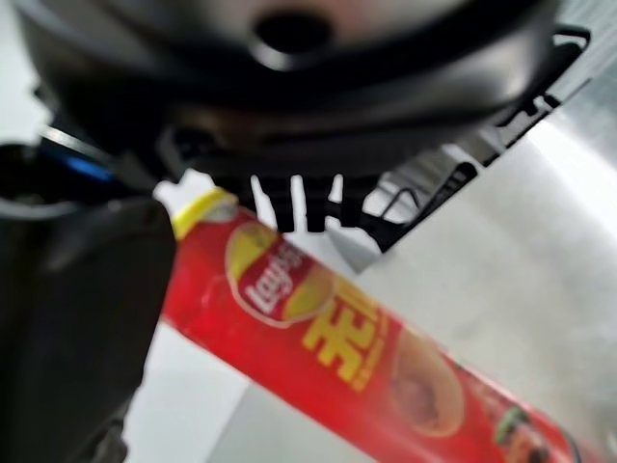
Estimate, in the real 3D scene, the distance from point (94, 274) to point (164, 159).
3.2 centimetres
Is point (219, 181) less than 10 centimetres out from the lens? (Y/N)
N
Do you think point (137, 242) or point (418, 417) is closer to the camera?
Point (137, 242)
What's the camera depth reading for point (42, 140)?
6.4 centimetres
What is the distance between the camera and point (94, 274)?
6.9 centimetres
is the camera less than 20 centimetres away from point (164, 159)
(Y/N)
Y
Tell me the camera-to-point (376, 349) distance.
13.2 centimetres
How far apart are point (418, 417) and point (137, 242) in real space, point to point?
12.8 centimetres
